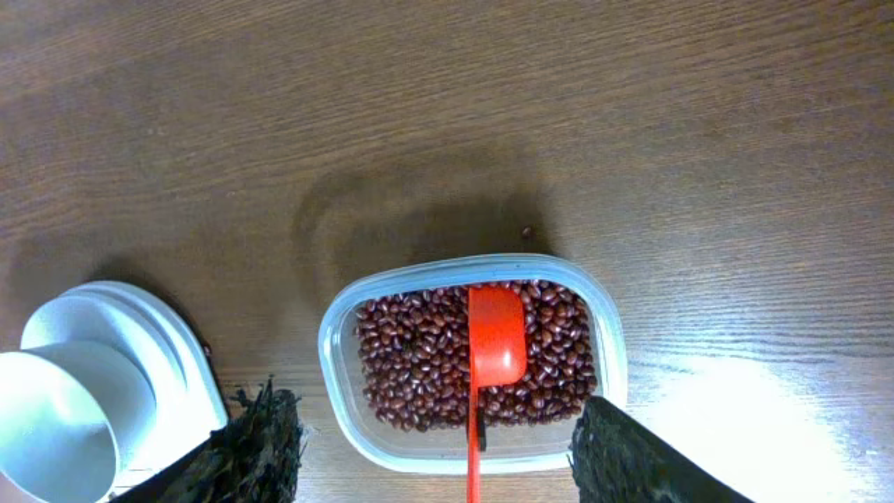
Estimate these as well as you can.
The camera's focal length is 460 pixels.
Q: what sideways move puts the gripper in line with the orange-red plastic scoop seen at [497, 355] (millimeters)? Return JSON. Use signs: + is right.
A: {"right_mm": 28}
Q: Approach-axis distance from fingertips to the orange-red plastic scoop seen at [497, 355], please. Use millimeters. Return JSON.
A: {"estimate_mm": 121}
